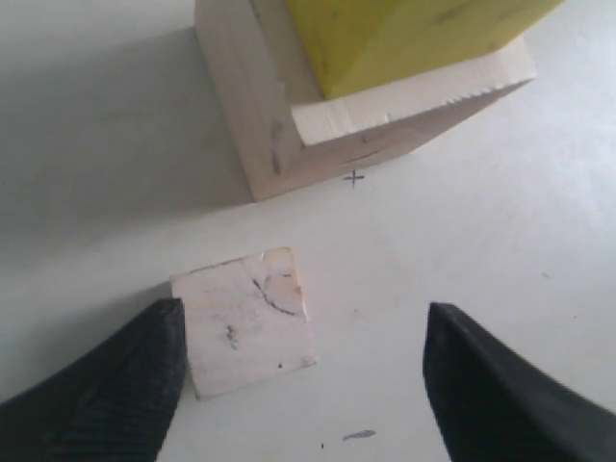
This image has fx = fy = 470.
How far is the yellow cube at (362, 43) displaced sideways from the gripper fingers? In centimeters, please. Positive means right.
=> 1.0
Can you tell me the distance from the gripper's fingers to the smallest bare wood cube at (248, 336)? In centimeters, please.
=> 3.6
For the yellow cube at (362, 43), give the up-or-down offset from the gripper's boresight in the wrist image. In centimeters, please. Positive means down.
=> -6.9
